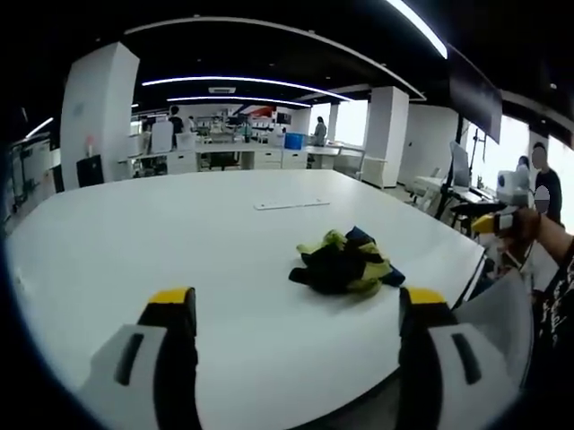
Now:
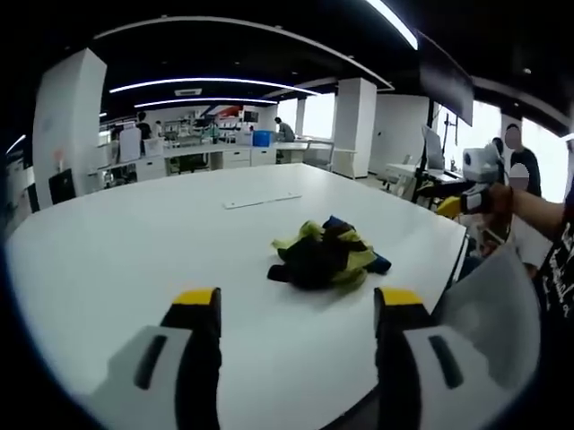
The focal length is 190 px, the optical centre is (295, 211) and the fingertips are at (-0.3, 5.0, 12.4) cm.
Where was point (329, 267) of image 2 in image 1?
[347, 274]
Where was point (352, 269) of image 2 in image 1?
[368, 279]
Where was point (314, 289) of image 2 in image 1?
[331, 294]
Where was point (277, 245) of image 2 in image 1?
[301, 249]
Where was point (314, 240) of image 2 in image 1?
[336, 248]
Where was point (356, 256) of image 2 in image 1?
[373, 267]
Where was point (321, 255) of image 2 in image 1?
[341, 263]
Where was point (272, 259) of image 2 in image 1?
[295, 262]
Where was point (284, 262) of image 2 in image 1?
[306, 265]
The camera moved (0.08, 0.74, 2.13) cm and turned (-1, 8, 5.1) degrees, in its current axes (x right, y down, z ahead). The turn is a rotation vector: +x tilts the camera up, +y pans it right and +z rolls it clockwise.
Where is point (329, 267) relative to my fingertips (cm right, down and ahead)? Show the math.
Match in image 1: (347, 274)
Lens distortion: small
With the camera's turn undone = (347, 274) rotated by (1, -8, -5.1) degrees = (324, 265)
Shift in x = 324 - 329 = -5 px, too small to triangulate
Depth by eye ≈ 28.7 cm
Right of the camera ≈ 5.4 cm
Down from the camera ≈ 8.9 cm
Offset = (right, down, depth) - fingertips = (5.4, 8.9, 28.7) - (-0.3, 5.0, 12.4) = (5.7, 3.9, 16.3) cm
Between the fingers? no
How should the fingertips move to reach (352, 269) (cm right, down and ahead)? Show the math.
Match in image 1: (368, 279)
Lens distortion: small
With the camera's turn undone = (368, 279) rotated by (1, -8, -5.1) degrees = (344, 267)
Shift in x = 344 - 352 = -8 px, too small to triangulate
Depth by eye ≈ 30.0 cm
Right of the camera ≈ 9.8 cm
Down from the camera ≈ 9.8 cm
Offset = (right, down, depth) - fingertips = (9.8, 9.8, 30.0) - (-0.3, 5.0, 12.4) = (10.1, 4.8, 17.6) cm
Between the fingers? no
